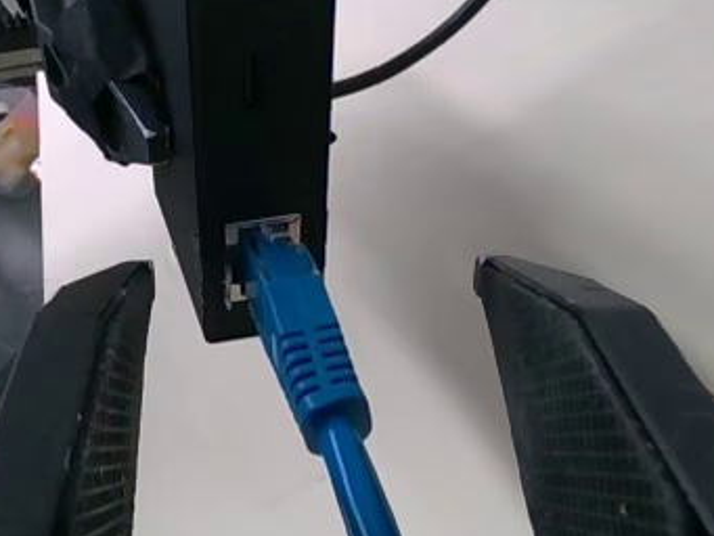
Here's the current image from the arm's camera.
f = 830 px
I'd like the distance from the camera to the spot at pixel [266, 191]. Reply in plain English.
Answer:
The spot at pixel [266, 191] appears at a camera distance of 123 millimetres.
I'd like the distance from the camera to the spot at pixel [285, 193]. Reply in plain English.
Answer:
The spot at pixel [285, 193] appears at a camera distance of 124 millimetres.
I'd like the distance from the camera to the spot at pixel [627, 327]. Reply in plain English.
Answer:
The spot at pixel [627, 327] appears at a camera distance of 79 millimetres.
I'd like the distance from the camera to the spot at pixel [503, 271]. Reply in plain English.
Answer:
The spot at pixel [503, 271] appears at a camera distance of 109 millimetres.
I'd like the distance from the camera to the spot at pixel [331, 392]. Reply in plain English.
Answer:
The spot at pixel [331, 392] appears at a camera distance of 90 millimetres.
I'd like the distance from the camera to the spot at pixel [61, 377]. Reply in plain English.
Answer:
The spot at pixel [61, 377] appears at a camera distance of 69 millimetres.
